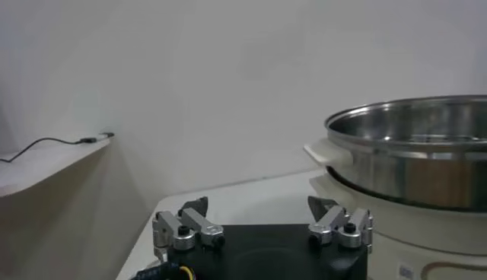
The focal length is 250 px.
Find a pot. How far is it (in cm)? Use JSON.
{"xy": [403, 147], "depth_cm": 26.4}
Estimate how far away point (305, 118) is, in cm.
74.1
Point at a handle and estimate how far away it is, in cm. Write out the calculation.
Pixel: (329, 154)
Edge pixels: (307, 152), (350, 152)
Span in pixels = 350 - 307 = 43 px
Actual span ≈ 6.1 cm
Distance from the camera = focal length * actual span / span in pixels = 250 * 6.1 / 43 = 35.5 cm
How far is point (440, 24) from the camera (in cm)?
70.3
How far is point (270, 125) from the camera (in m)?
0.738
